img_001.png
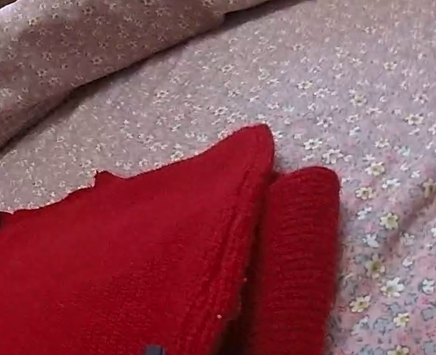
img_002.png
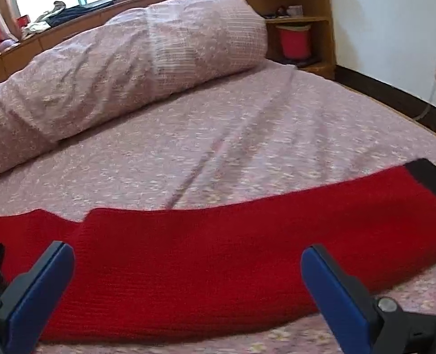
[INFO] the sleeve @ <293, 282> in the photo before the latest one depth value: 147 millimeters
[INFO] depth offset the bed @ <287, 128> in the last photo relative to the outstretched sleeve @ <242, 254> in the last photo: 138 millimeters
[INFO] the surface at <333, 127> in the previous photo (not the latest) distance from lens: 245 millimeters
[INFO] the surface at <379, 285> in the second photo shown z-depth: 153 millimeters
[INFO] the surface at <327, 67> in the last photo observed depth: 1590 millimeters
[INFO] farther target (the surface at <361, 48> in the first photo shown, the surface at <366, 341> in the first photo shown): the surface at <361, 48> in the first photo shown
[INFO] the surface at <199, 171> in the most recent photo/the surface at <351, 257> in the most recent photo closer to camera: the surface at <351, 257> in the most recent photo
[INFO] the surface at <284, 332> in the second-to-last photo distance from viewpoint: 136 millimeters
